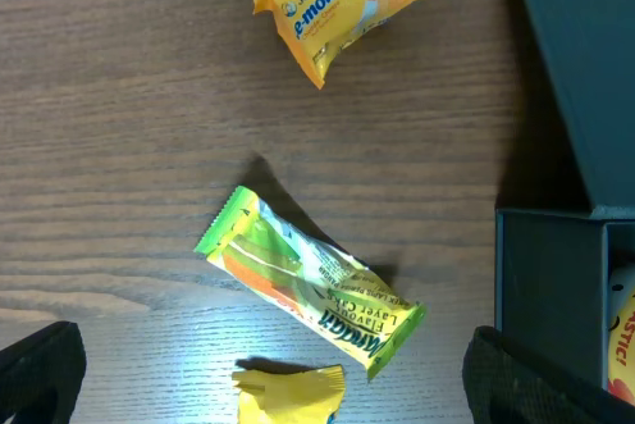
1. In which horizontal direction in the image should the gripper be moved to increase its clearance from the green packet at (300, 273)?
left
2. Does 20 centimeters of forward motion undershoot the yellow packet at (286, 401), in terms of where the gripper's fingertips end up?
No.
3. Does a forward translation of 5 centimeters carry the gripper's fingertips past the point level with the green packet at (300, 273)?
No.
